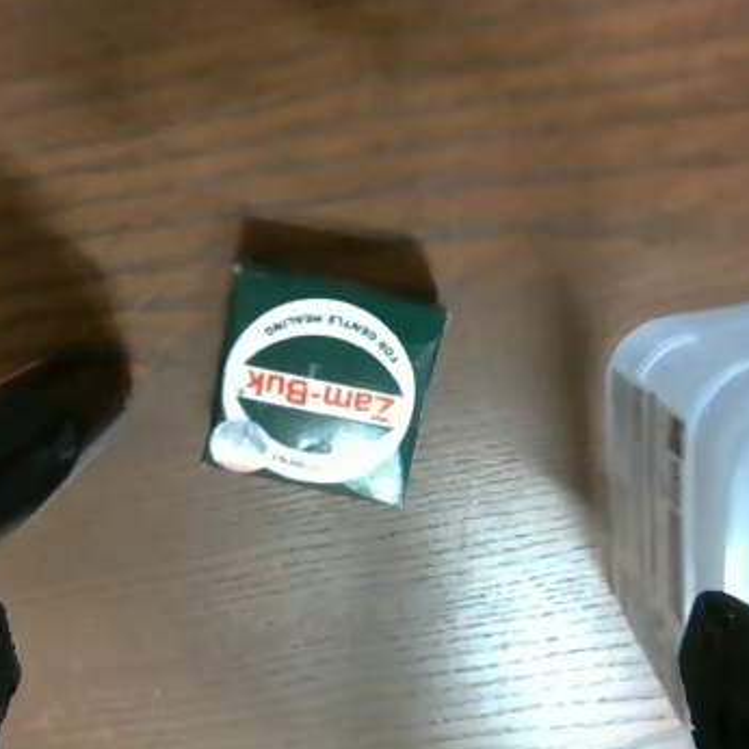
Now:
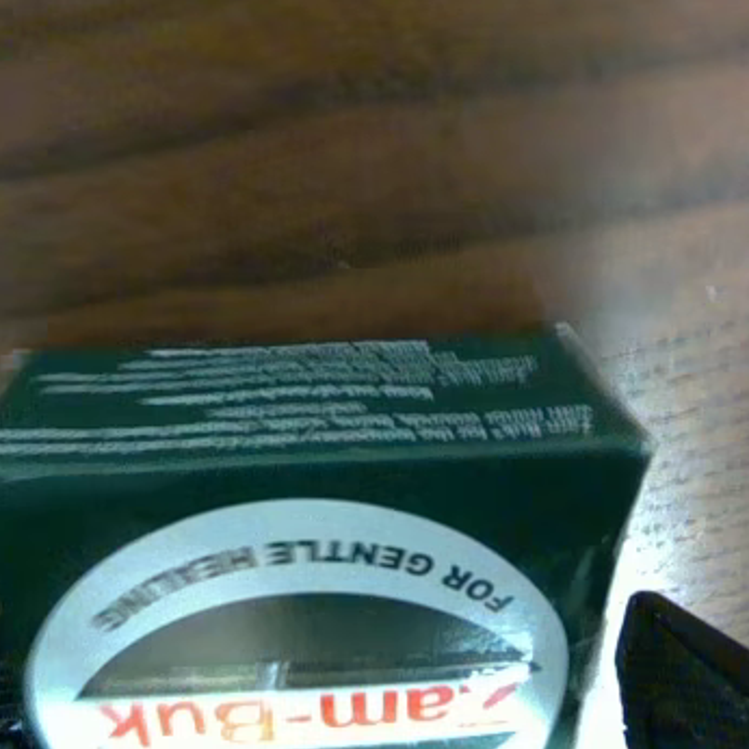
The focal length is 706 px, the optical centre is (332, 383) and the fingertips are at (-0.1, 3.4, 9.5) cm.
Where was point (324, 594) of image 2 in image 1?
[340, 339]
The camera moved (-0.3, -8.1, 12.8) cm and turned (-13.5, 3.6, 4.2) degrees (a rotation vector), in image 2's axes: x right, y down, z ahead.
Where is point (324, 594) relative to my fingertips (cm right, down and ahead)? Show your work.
Match in image 1: (340, 339)
Lens distortion: small
Without the rotation = (340, 339) rotated by (13.5, -3.6, -4.2) degrees = (285, 167)
Parallax in y = 167 - 594 = -427 px
Pixels from centre = 167 - 383 = -216 px
Depth = (focal length * move down - pixels from centre * move ahead) / parallax = (706 * (-8.1) - (-216) * 12.8) / (-427) = (-5718.6 - (-2764.8)) / (-427) = -2953.8 / (-427) = 6.9 cm
Right of the camera = (x - centre x) * depth / focal length = (324 - 332) * 6.9 / 706 = -0.1 cm
Down from the camera = (y - centre y) * depth / focal length = (594 - 383) * 6.9 / 706 = 2.1 cm
From the fingertips = (right, down, depth) - fingertips = (-0.1, 2.1, 6.9) - (-0.1, 3.4, 9.5) = (0.0, -1.3, -2.6) cm
Between the fingers? no
